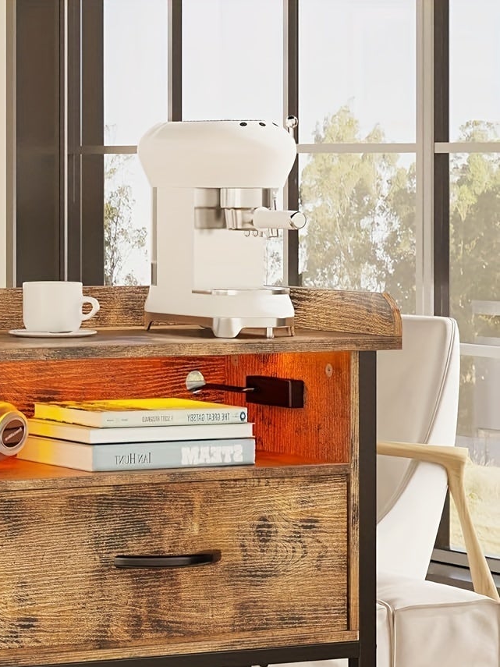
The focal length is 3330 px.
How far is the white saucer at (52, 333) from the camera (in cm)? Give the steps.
Opposite edges: (9, 333), (96, 333)
Actual size ≈ 12.7 cm
Size in the image = 96 − 9 = 87 px
Distance from the camera = focal length × actual size ÷ size in the image = 3330 × 12.7 ÷ 87 = 486.1 cm
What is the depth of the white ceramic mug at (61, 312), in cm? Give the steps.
Opposite edges: (22, 308), (100, 308)
Actual size ≈ 11.3 cm
Size in the image = 100 − 22 = 78 px
Distance from the camera = focal length × actual size ÷ size in the image = 3330 × 11.3 ÷ 78 = 482.4 cm
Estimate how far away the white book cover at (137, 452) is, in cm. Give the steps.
Opposite edges: (19, 452), (254, 454)
Actual size ≈ 32.5 cm
Size in the image = √((254 − 19)² + (454 − 452)²) = 235 px
Distance from the camera = focal length × actual size ÷ size in the image = 3330 × 32.5 ÷ 235 = 460.5 cm
